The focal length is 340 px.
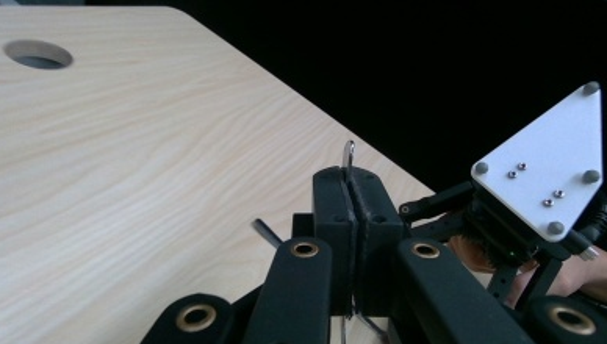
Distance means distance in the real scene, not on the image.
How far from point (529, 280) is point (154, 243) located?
9.64 inches

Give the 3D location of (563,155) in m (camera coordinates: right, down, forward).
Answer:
(0.140, -0.009, 0.178)

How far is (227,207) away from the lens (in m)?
0.283

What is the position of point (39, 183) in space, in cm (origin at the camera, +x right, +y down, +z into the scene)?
(-17.5, 0.8, 22.9)

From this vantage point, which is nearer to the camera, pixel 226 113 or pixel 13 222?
pixel 13 222

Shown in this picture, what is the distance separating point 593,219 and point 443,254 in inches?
7.67

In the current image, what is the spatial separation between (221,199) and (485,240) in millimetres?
203

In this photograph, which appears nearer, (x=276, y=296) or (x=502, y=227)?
(x=276, y=296)

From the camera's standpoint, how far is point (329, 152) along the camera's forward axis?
0.411 m

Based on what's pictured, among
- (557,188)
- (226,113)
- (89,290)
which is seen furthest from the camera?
(226,113)

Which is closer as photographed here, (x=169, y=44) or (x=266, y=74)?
(x=169, y=44)

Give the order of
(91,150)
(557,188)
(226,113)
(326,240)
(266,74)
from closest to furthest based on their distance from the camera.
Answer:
(326,240) → (557,188) → (91,150) → (226,113) → (266,74)

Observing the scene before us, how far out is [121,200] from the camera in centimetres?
24.5

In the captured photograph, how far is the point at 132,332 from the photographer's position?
0.622 ft

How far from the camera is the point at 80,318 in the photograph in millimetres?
184

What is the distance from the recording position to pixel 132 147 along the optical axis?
0.285 metres

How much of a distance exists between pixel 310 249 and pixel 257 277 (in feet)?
0.623

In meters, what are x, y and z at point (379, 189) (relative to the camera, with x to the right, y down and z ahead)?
(0.021, 0.005, 0.094)

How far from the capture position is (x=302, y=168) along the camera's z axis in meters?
0.366

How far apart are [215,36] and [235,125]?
214mm

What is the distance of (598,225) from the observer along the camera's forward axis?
195 mm

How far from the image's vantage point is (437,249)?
6.9cm

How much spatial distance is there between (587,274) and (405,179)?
0.219m
